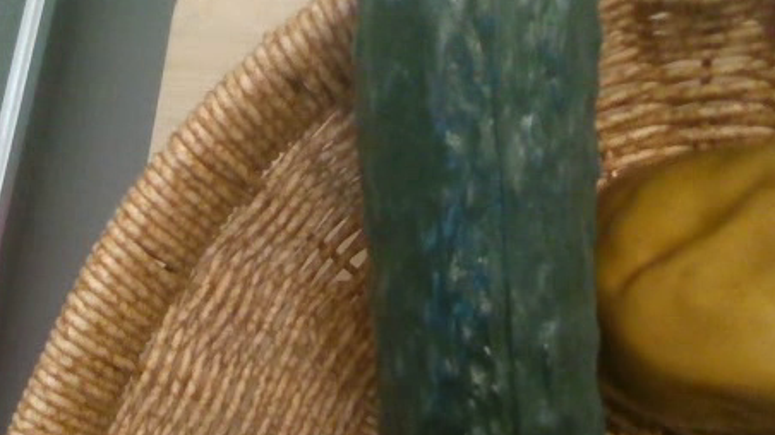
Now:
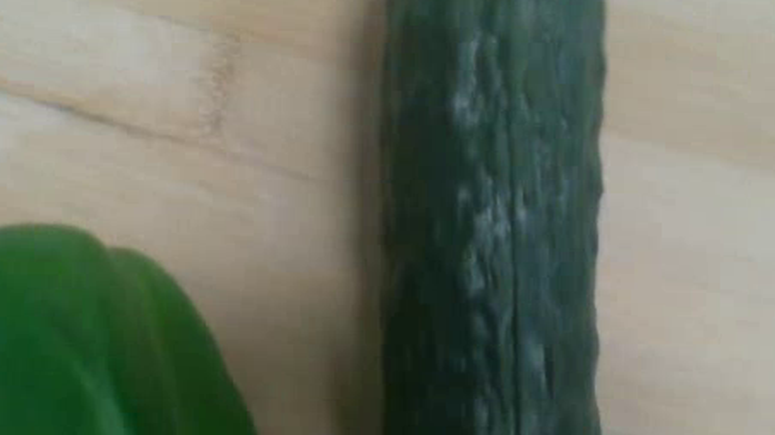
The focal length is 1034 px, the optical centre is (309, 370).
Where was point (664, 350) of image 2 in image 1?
out of view
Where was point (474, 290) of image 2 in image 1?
moved
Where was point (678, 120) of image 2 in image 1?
out of view
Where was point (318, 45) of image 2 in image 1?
out of view
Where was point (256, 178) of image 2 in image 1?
out of view
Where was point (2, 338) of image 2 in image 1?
out of view
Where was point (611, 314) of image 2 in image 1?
out of view
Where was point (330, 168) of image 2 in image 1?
out of view
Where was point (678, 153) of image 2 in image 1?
out of view
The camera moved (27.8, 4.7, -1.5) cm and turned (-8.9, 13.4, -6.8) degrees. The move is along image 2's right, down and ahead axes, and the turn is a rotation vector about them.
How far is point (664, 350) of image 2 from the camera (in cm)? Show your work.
In image 1: out of view, so can't triangulate
Depth ≈ 20.0 cm
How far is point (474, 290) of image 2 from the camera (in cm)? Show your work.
In image 1: it moved, so can't triangulate
Depth ≈ 16.3 cm
